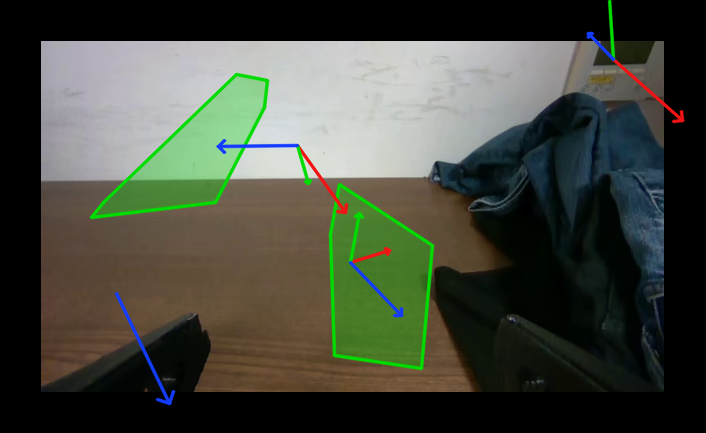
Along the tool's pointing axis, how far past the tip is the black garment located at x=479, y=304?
0.169m

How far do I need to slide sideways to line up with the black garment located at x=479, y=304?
Right: 0.124m

